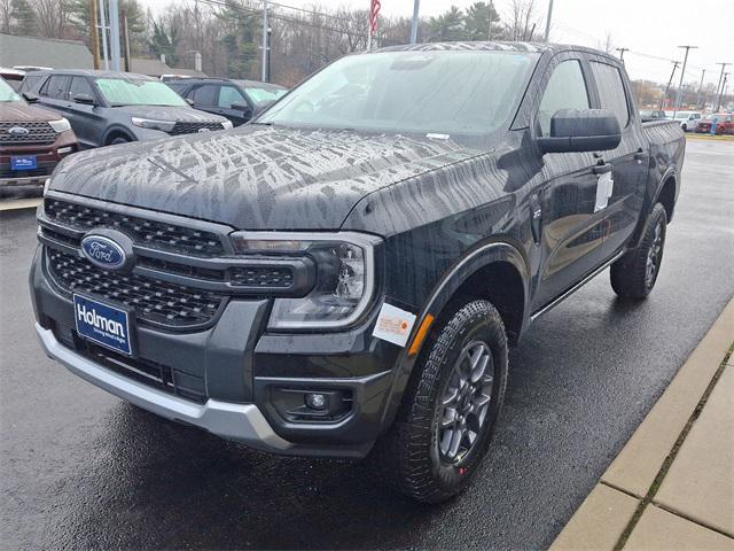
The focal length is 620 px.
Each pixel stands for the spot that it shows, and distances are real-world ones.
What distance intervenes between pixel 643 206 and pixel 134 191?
3698mm

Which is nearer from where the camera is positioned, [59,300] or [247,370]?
[247,370]

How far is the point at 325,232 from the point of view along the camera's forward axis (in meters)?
1.92

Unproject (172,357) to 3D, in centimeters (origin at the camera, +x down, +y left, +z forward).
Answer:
(27, 64, 202)

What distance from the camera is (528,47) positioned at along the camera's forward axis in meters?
3.39

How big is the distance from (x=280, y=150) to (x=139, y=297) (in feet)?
2.81

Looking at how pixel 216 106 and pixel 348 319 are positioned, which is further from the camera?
pixel 216 106

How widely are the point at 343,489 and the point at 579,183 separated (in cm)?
197

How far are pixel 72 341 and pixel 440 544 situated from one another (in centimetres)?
161

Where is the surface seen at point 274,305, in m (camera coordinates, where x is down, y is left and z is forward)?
(0.09, 0.29, 1.92)

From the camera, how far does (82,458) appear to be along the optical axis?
2695 mm

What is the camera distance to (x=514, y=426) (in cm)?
312

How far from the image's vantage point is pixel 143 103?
9.86m

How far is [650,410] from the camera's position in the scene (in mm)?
3312

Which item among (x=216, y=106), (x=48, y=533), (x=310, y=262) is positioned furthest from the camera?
(x=216, y=106)

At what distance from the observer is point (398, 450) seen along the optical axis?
2.21 metres

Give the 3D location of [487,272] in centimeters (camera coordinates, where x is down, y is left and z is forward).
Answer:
(-1, -51, 261)

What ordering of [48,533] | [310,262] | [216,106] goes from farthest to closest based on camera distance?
1. [216,106]
2. [48,533]
3. [310,262]

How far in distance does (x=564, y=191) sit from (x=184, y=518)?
2288 mm

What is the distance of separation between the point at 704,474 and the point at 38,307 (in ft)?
9.64

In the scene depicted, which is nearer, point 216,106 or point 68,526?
point 68,526

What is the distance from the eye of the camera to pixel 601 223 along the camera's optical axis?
3711 millimetres

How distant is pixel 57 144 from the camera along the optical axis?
316 inches
